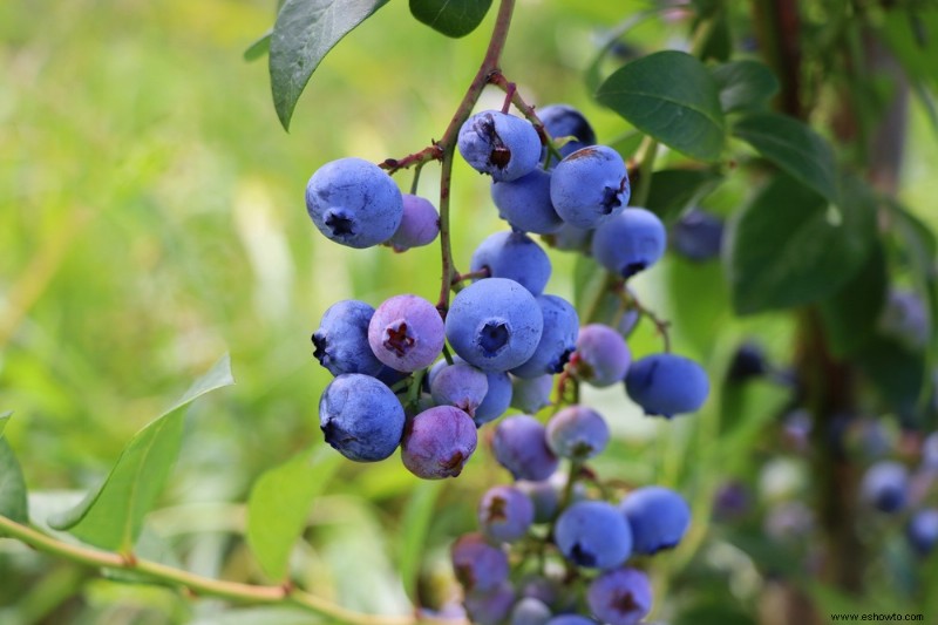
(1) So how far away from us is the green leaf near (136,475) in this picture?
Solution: 26.7cm
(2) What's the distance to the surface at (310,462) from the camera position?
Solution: 30.2cm
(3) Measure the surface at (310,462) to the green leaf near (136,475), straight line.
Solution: 4.5cm
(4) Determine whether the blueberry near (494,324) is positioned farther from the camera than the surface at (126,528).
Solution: nope
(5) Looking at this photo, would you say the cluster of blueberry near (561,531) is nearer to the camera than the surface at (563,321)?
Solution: nope
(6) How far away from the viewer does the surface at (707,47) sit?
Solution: 30.0cm
